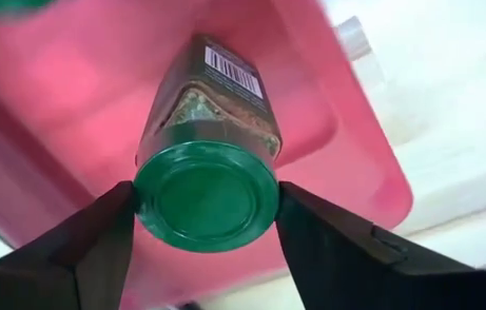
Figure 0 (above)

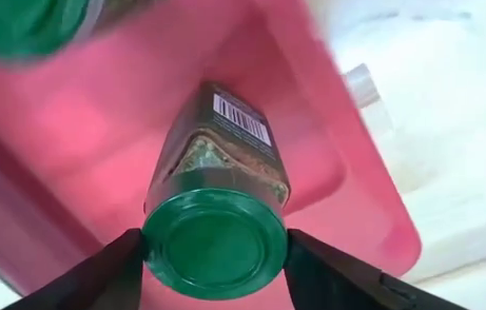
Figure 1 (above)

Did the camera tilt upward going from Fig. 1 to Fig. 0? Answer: no
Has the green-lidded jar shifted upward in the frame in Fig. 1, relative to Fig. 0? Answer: no
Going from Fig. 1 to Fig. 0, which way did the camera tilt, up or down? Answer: down
